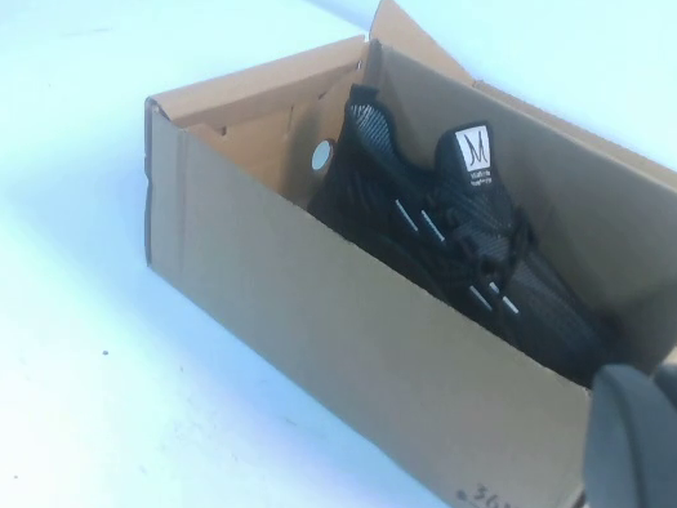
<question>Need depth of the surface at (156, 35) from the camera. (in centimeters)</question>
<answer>About 84.6 cm.</answer>
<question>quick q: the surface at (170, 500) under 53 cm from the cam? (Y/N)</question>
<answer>Y</answer>
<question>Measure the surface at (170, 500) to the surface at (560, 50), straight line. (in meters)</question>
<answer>They're about 0.626 m apart.</answer>
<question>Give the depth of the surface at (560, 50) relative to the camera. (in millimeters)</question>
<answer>Roughly 817 mm from the viewpoint.</answer>
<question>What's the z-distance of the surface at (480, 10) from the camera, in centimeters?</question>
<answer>About 86.1 cm.</answer>
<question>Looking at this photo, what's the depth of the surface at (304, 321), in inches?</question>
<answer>17.1 in or so.</answer>
